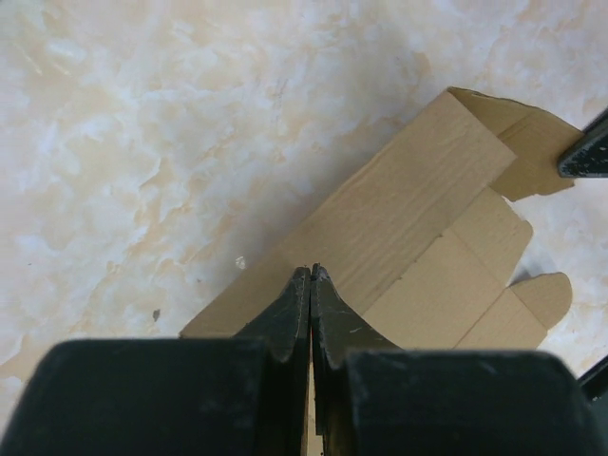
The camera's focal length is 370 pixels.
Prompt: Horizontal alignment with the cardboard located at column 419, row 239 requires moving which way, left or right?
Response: right

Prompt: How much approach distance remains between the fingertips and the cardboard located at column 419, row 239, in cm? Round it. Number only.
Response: 3

